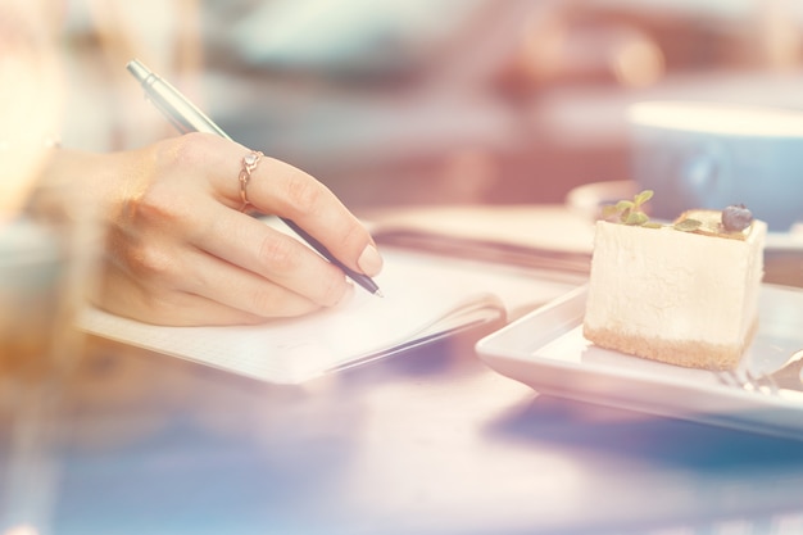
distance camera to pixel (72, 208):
21.6 in
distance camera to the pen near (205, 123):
20.2 in
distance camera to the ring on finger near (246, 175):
19.7 in
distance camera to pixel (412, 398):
18.3 in
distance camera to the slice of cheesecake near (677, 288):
19.9 in
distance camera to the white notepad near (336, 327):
19.8 in
